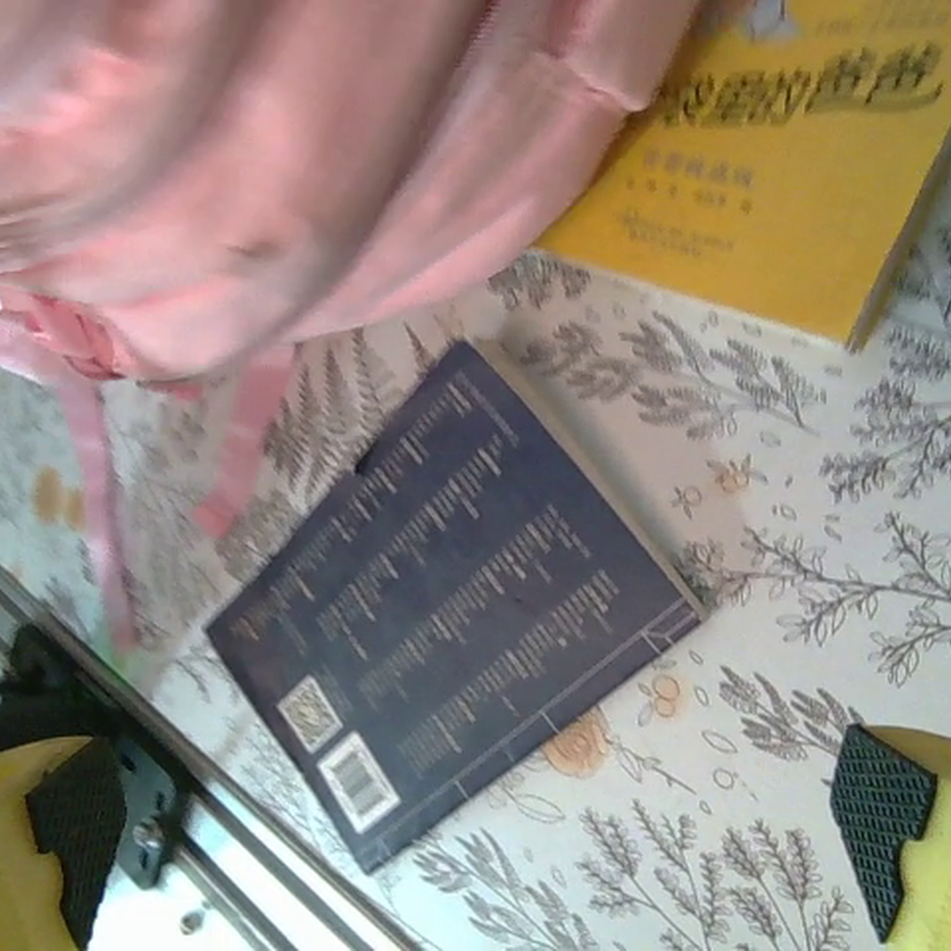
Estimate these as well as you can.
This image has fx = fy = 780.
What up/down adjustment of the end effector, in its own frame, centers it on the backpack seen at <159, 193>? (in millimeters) 51 mm up
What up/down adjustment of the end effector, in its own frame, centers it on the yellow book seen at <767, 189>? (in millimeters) 52 mm up
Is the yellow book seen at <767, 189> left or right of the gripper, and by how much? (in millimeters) 90 mm to the right
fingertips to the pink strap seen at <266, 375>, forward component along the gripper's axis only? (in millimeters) 302 mm
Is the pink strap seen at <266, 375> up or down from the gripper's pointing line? down
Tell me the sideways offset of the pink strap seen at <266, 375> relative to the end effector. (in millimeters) 99 mm to the left
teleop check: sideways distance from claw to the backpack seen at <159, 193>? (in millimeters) 92 mm to the left
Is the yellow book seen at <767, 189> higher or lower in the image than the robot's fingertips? higher
